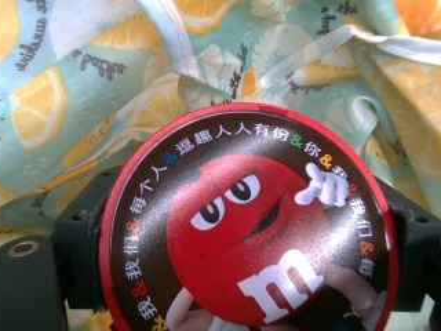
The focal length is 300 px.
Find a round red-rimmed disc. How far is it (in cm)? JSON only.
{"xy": [247, 221], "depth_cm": 6.9}
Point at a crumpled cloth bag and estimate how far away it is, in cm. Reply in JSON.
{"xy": [50, 103], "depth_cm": 9.1}
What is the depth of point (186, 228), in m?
0.07
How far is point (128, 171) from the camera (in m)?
0.07
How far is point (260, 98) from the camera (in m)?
0.16
